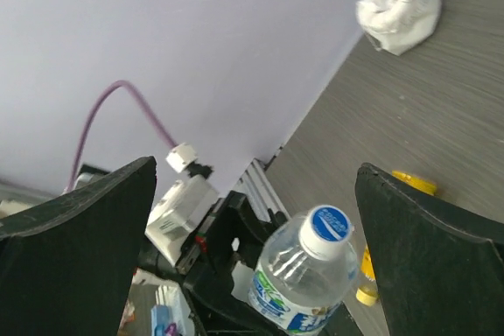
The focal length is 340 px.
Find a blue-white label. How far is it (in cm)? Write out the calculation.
Pixel: (332, 224)
Endpoints: (312, 224), (350, 224)
Span in pixels = 350 - 312 = 38 px
Real span ≈ 2.6 cm
Depth = focal length × real span / span in pixels = 340 × 2.6 / 38 = 23.3 cm
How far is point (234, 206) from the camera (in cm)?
31.7
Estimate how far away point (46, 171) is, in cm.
80.2
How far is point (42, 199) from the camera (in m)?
0.808
